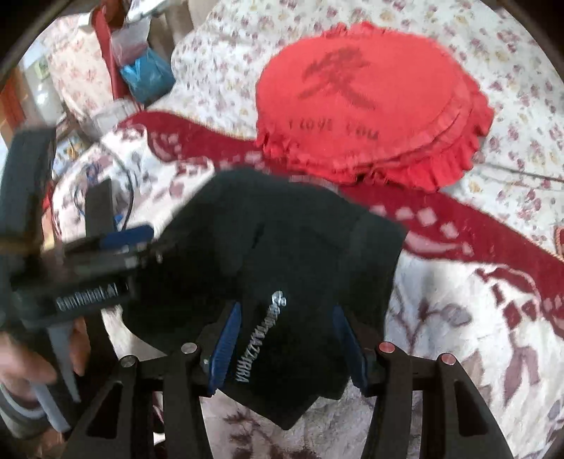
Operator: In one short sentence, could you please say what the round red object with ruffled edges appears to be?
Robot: It appears to be a decorative cushion.
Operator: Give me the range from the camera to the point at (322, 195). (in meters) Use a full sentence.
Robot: Relative to the camera, the point at (322, 195) sits at a depth of 0.161m.
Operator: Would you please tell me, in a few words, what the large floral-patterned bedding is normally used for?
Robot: Covering a bed for warmth
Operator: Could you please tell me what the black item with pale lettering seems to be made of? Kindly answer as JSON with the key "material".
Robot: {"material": "fabric"}
